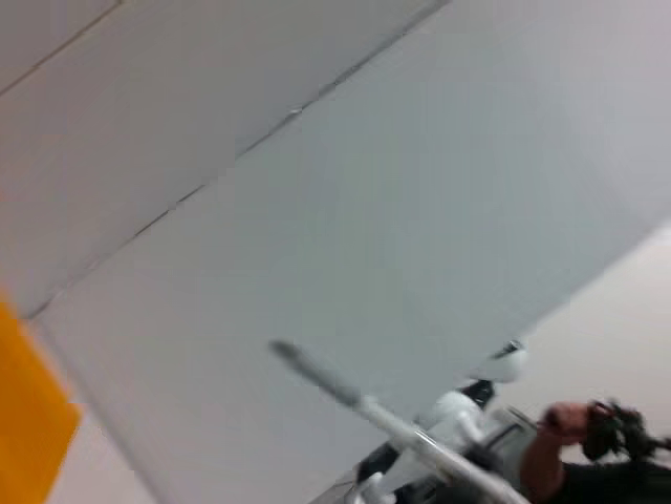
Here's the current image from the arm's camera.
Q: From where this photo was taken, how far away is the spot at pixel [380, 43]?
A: It's roughly 777mm from the lens.
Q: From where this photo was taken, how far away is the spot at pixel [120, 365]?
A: It's roughly 806mm from the lens.
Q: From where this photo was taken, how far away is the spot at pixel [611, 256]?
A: It's roughly 777mm from the lens.
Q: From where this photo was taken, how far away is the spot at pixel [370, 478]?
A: It's roughly 1803mm from the lens.
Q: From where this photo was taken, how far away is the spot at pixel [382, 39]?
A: It's roughly 769mm from the lens.
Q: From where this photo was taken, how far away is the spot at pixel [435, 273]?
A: It's roughly 791mm from the lens.
